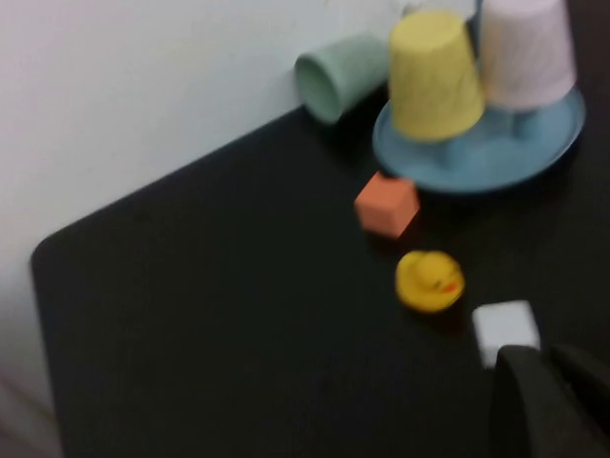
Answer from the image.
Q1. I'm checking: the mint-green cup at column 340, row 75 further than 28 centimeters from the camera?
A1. Yes

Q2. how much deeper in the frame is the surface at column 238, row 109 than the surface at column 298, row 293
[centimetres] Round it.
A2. 18 centimeters

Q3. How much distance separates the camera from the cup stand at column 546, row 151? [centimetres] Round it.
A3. 56 centimeters

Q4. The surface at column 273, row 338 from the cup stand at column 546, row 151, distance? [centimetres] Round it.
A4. 30 centimeters

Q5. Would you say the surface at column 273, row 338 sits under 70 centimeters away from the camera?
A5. Yes

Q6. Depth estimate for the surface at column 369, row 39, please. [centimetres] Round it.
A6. 72 centimeters

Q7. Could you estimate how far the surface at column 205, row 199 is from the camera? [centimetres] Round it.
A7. 66 centimeters

